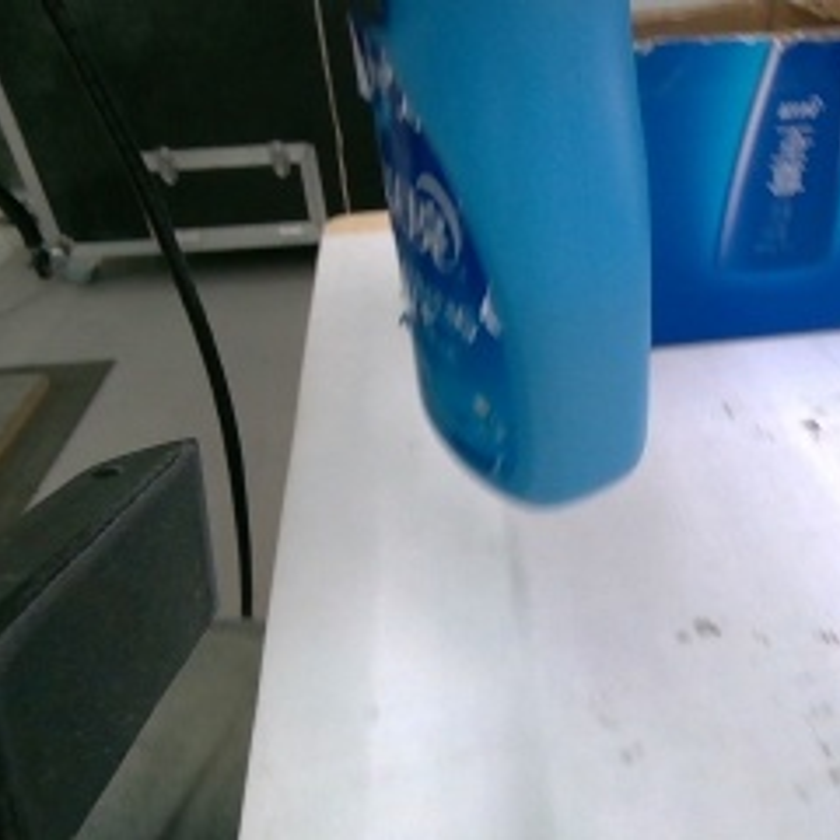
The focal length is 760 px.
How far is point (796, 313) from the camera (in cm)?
43.8
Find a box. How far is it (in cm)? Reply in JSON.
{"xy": [834, 110], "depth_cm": 36.8}
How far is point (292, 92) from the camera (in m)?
1.81
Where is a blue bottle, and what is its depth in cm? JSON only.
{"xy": [498, 78], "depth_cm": 12.9}
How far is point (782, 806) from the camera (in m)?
0.23
